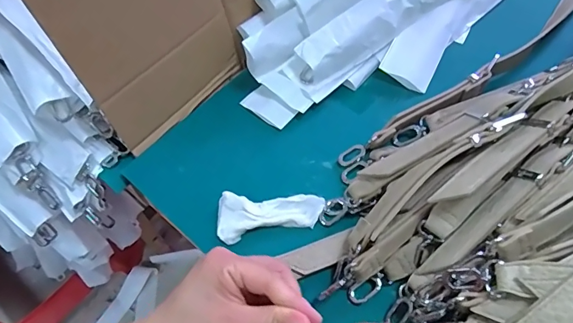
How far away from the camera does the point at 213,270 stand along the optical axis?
0.286 m

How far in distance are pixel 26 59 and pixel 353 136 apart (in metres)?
0.328

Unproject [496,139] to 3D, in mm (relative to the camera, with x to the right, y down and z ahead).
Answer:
(173, -18, 357)

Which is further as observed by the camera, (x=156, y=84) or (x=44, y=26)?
(x=156, y=84)

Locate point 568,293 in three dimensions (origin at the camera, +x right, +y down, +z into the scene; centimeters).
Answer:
(17.6, 8.3, 27.2)

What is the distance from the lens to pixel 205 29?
452mm

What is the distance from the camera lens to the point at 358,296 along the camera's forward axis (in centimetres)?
36.5

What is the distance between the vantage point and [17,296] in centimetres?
146.5

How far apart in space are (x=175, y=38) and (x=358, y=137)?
0.209 meters

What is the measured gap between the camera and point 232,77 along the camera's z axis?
0.506 m

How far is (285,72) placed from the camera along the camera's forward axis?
1.549 feet

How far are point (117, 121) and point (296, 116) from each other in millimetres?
180

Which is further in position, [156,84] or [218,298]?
[156,84]

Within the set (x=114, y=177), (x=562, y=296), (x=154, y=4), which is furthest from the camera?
(x=114, y=177)

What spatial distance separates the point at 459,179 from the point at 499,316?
101 millimetres

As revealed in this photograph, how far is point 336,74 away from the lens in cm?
47.1

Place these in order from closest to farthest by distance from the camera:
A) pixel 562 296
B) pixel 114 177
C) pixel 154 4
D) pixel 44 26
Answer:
pixel 562 296, pixel 44 26, pixel 154 4, pixel 114 177

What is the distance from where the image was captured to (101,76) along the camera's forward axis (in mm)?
391

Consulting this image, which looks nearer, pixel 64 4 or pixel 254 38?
pixel 64 4

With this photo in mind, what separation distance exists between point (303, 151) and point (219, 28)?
162mm

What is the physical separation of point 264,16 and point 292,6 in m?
0.038

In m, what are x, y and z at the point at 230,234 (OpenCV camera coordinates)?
(-0.050, 0.066, 0.392)

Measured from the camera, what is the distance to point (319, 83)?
46.4 cm
